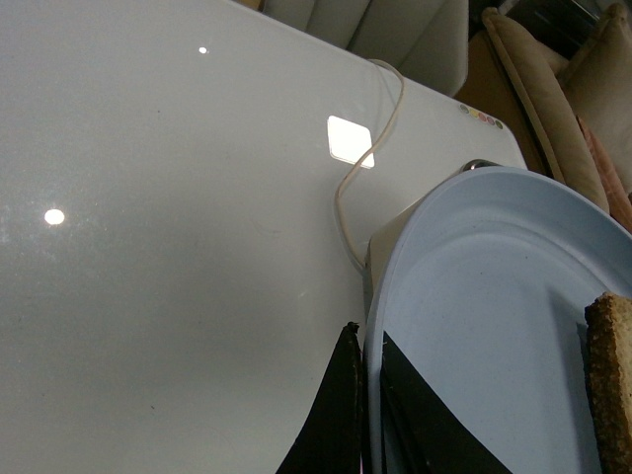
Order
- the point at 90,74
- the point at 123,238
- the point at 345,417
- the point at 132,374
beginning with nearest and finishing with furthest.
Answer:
the point at 345,417, the point at 132,374, the point at 123,238, the point at 90,74

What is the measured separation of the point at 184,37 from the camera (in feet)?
1.735

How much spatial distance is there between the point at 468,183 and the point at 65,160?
382 mm

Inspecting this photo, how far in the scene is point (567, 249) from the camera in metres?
0.176

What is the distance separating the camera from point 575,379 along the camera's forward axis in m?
0.149

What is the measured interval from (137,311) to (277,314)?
0.134 meters

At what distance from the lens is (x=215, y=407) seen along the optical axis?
338mm

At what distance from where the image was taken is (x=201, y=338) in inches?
14.09

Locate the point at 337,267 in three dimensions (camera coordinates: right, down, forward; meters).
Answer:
(0.025, 0.030, 0.473)

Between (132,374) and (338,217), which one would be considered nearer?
(132,374)

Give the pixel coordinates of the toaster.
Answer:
(388,235)

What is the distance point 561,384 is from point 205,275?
12.40 inches

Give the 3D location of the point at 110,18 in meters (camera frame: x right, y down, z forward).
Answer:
(-0.255, -0.276, 0.481)

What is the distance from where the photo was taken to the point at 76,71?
16.72 inches

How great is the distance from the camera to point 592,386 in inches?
5.84

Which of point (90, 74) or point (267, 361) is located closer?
point (267, 361)

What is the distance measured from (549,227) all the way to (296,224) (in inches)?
12.88

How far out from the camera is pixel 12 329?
294 millimetres

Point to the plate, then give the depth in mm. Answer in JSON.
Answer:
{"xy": [474, 326], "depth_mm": 137}
